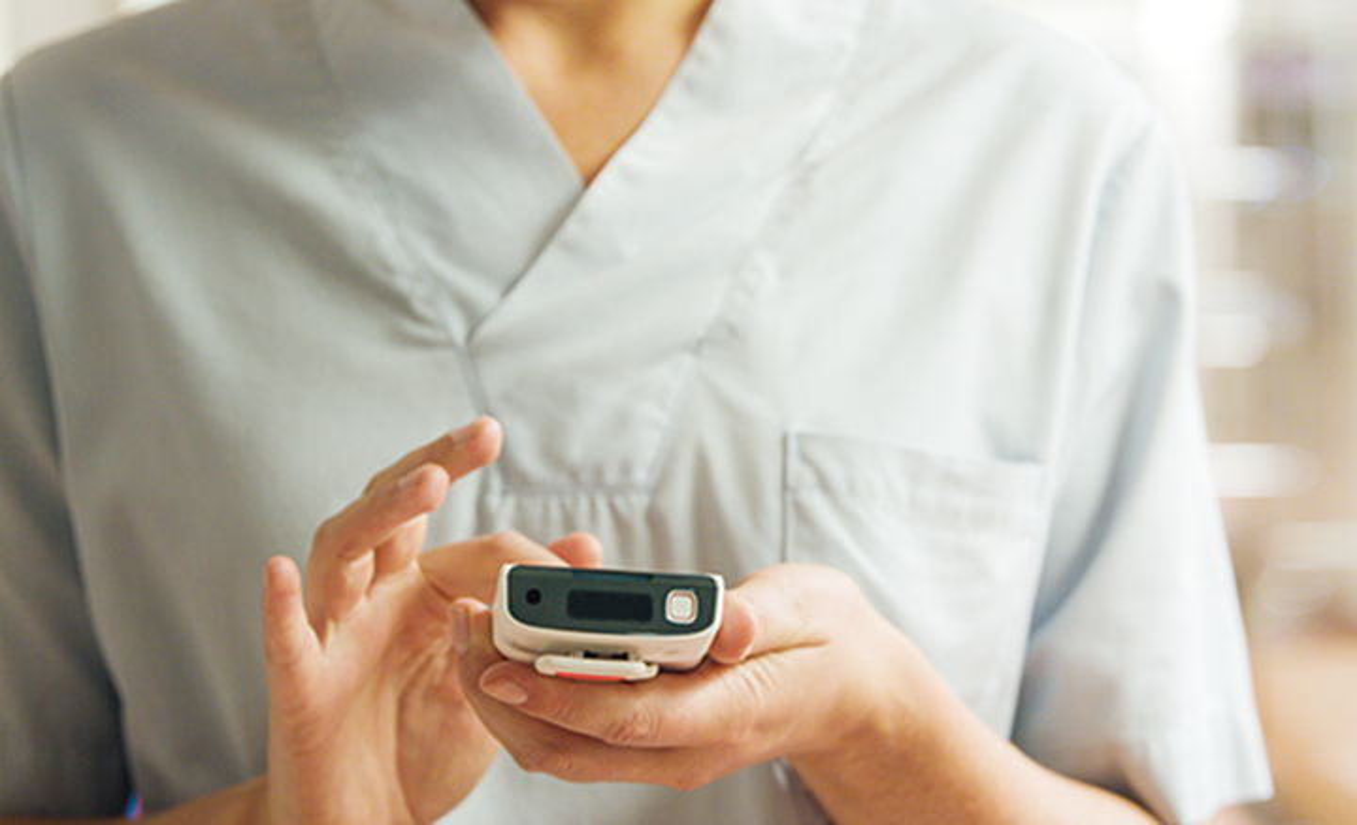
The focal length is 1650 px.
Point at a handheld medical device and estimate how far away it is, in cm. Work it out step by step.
Pixel: (605, 620)
Opposite edges: (494, 618), (719, 622)
Apparent span = sqrt((719 - 494)^2 + (622 - 618)^2) = 225 px
Physical span ≈ 6.2 cm
Distance from the camera = focal length * physical span / apparent span = 1650 * 6.2 / 225 = 45.5 cm
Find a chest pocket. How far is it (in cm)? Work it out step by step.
Pixel: (928, 550)
Opposite edges: (796, 434), (1026, 645)
Apparent span = sqrt((1026 - 796)^2 + (645 - 434)^2) = 312 px
Physical span ≈ 12.1 cm
Distance from the camera = focal length * physical span / apparent span = 1650 * 12.1 / 312 = 64.0 cm
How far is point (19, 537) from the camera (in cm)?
64.6
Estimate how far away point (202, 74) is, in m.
0.664
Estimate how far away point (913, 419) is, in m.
0.638
